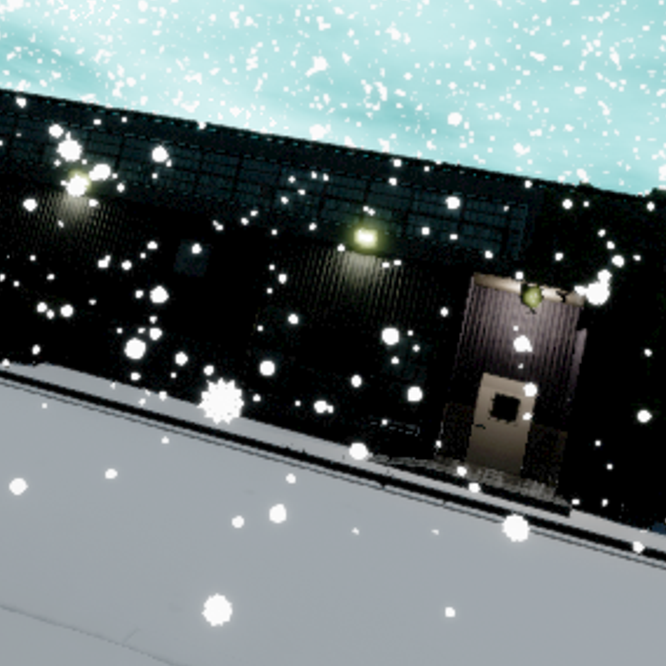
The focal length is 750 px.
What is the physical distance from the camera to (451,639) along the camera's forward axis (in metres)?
7.89

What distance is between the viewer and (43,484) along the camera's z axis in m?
9.57

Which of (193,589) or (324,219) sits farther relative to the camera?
(324,219)

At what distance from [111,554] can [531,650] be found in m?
4.35

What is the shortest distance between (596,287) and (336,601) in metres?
4.60

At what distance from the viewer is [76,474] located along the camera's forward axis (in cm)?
1055

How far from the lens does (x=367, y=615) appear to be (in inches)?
311

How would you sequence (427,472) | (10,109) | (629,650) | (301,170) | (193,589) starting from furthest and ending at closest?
1. (10,109)
2. (301,170)
3. (427,472)
4. (629,650)
5. (193,589)

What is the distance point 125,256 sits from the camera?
71.5ft

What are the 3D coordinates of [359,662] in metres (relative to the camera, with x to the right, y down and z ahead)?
(0.20, 2.69, 6.64)

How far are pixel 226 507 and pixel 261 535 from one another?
119 centimetres

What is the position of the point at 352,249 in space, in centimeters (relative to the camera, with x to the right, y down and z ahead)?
(51, -237, 2053)

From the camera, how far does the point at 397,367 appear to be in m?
20.2

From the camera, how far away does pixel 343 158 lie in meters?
20.8

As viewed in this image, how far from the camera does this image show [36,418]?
14.0m

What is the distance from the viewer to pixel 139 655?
4991 mm

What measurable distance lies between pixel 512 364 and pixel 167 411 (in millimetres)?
9681

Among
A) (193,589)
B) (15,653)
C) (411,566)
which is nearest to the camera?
(15,653)

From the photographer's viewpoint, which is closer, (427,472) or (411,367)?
(427,472)

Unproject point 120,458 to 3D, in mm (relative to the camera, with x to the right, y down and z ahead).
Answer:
(-3478, 1973, 12405)

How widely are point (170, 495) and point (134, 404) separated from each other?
6.93 m

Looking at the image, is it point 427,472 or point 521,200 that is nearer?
point 427,472

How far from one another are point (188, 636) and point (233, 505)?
4992 millimetres
